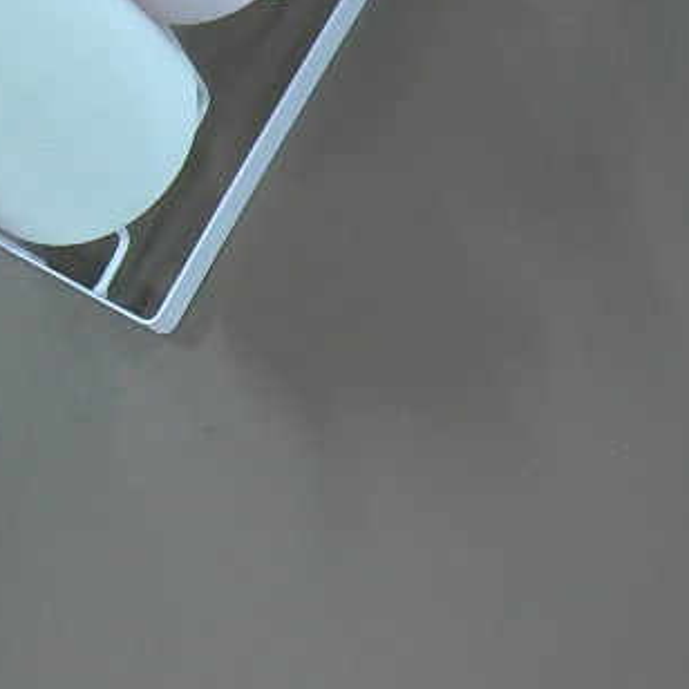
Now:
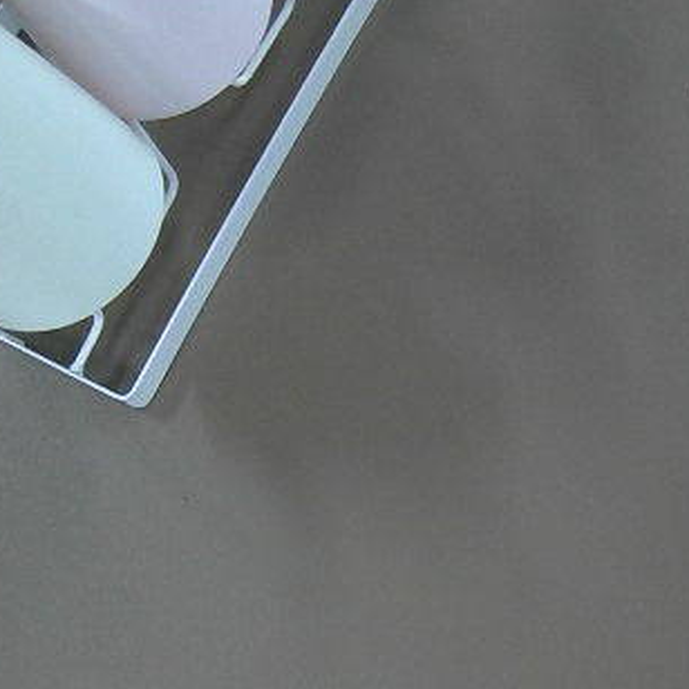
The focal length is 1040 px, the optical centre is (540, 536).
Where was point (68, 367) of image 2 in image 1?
[91, 289]
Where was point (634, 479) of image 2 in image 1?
[672, 425]
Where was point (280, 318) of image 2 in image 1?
[311, 244]
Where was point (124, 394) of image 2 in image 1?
[148, 319]
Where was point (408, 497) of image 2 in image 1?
[438, 435]
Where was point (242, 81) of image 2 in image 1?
out of view
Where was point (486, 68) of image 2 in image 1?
out of view
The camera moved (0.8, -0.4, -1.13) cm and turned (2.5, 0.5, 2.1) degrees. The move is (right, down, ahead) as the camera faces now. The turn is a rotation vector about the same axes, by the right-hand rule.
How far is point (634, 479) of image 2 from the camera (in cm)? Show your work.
Match in image 1: (672, 425)
Lens distortion: small
Without the rotation = (672, 425) rotated by (-2.5, -0.5, -2.1) degrees = (659, 466)
Disparity in x = 659 - 634 = 25 px
Pixels from centre = 659 - 540 = 119 px
Depth = (focal length × move right - pixels from centre × move ahead) / disparity = (1040 × 0.8 - 119 × (-1.13)) / 25 = (832 - (-134.47)) / 25 = 966.47 / 25 = 38.7 cm
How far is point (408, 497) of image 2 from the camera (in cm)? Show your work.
Match in image 1: (438, 435)
Lens distortion: small
Without the rotation = (438, 435) rotated by (-2.5, -0.5, -2.1) degrees = (426, 485)
Disparity in x = 426 - 408 = 18 px
Pixels from centre = 426 - 540 = -114 px
Depth = (focal length × move right - pixels from centre × move ahead) / disparity = (1040 × 0.8 - (-114) × (-1.13)) / 18 = (832 - 128.82) / 18 = 703.18 / 18 = 39.1 cm
